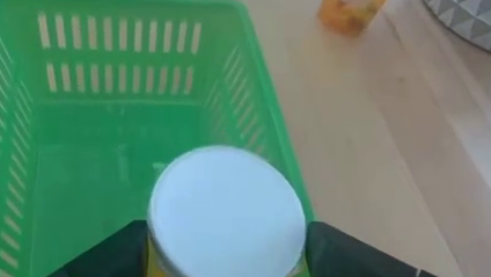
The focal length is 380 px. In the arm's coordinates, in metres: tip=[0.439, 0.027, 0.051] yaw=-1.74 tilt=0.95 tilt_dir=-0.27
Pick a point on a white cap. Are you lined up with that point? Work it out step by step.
White cap: pixel (226, 218)
Spot straight below the gripper: (227, 247)
Gap right in the image ≈ -0.002 m
Gap up in the image ≈ 0.005 m
Image right, in the arm's axes = (cos(yaw), sin(yaw)) = (cos(-1.74), sin(-1.74)) = (-0.168, -0.986)
Image up, in the arm's axes = (-sin(yaw), cos(yaw)) = (0.986, -0.168)
Move = gap right · image right + gap up · image up = -0.002 · (-0.168, -0.986) + 0.005 · (0.986, -0.168) = (0.005, 0.001) m
New position = tip + move = (0.439, 0.027) + (0.005, 0.001) = (0.444, 0.028) m
Distance to move = √(0.005² + 0.001²) = 0.005 m
Lined up (within 0.02 m)? 0.005 < 0.02, so yes
